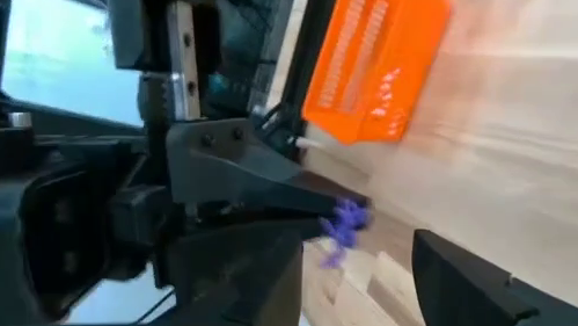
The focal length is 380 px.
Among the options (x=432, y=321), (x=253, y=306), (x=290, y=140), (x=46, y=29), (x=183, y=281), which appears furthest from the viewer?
(x=46, y=29)

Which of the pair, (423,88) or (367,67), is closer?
(423,88)

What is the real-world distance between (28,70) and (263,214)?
125.85 inches

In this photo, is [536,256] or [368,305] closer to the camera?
[536,256]

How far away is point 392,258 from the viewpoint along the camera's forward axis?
31.6 cm

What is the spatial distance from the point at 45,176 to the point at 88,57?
3064 millimetres

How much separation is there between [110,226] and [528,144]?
235 millimetres

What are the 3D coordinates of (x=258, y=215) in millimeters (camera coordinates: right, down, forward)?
(-13, 23, 164)

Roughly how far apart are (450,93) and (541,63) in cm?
7.3

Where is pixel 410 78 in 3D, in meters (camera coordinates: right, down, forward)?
(0.103, -0.071, 0.311)

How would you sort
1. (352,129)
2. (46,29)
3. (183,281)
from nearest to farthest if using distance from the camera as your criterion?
(183,281)
(352,129)
(46,29)

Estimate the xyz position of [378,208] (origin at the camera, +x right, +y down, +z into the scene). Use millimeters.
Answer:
(84, 43, 345)

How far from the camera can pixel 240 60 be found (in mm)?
3290

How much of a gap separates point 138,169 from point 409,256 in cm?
22.1

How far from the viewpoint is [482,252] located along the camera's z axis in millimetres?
236

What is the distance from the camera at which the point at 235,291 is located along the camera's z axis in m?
0.07

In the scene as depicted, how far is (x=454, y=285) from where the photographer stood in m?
0.07

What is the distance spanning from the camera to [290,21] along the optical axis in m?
0.64

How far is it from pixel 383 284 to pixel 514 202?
0.459 feet

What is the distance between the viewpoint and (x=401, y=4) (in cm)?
28.1

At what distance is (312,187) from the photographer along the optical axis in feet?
0.49

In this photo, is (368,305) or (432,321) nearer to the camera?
(432,321)

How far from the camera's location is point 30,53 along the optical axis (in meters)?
2.75
